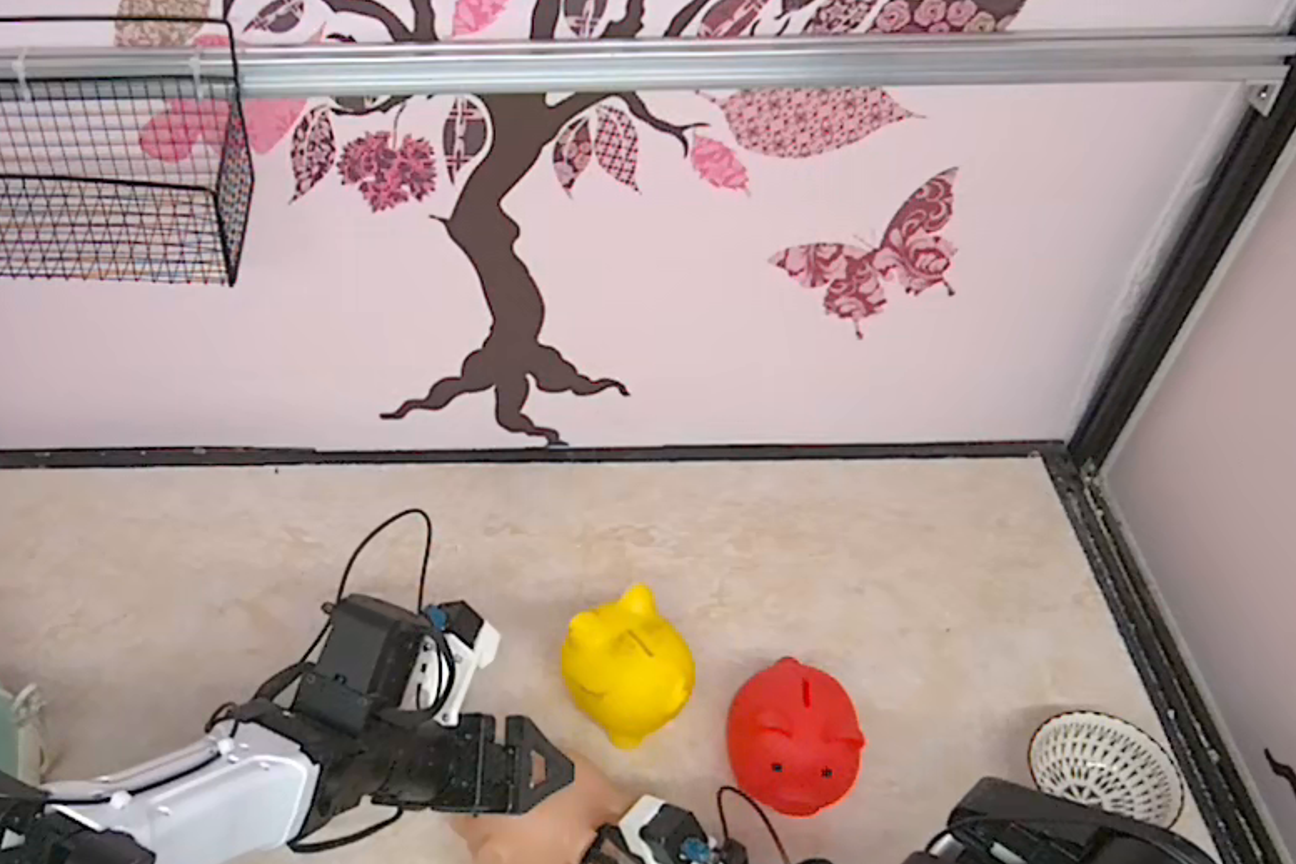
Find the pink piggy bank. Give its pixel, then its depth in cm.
(537, 849), 86.3 cm
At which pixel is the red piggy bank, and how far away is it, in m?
(793, 736), 0.917 m
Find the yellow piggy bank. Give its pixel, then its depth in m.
(629, 669), 0.976 m
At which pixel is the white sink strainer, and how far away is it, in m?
(1108, 763), 0.979 m
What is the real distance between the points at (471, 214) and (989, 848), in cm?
70.5
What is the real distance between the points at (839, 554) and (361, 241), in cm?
53.8
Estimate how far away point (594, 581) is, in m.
1.138
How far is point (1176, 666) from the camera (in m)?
1.139
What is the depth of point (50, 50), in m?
0.932
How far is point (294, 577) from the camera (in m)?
1.139
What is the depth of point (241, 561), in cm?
114.8
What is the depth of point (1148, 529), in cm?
121.0
